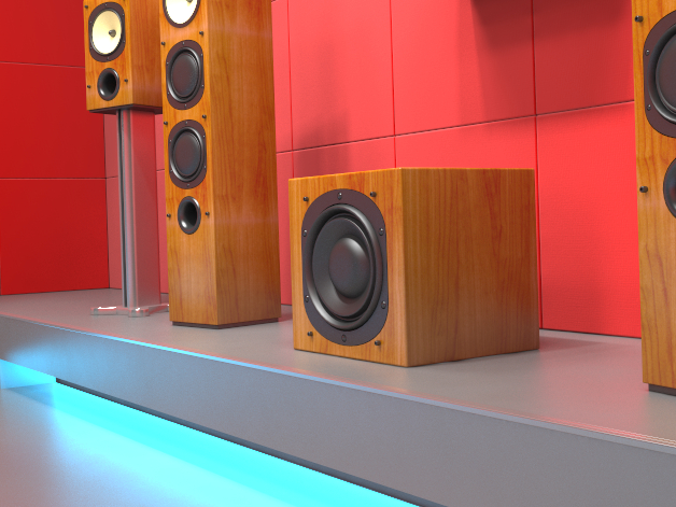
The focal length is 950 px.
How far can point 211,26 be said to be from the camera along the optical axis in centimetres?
242

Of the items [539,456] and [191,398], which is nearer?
[539,456]

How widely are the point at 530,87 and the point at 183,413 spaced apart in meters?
1.10

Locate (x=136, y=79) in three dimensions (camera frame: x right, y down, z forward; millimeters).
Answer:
(-609, -527, 2837)

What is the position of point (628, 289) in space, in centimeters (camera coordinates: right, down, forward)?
(61, 7, 209)

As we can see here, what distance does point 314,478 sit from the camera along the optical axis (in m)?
1.94

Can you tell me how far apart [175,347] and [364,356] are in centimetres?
47

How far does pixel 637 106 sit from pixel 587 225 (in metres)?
0.74

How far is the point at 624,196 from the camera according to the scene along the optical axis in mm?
2086

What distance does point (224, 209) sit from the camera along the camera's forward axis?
8.04 ft

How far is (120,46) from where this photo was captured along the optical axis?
9.32 ft

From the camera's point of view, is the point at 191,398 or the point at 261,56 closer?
the point at 191,398

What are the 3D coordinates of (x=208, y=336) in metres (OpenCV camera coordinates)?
(-0.31, 0.20, 2.29)

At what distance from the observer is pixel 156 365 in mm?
2145

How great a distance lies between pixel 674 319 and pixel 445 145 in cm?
118

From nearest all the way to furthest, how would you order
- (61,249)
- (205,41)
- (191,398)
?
(191,398), (205,41), (61,249)

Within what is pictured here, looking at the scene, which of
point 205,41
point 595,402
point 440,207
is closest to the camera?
point 595,402

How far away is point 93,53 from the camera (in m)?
2.91

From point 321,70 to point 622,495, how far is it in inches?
78.2

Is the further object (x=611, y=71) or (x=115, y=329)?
(x=115, y=329)

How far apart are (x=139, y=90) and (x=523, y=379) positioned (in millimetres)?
1698

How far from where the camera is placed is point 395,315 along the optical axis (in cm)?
175

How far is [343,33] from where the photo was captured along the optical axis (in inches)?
111
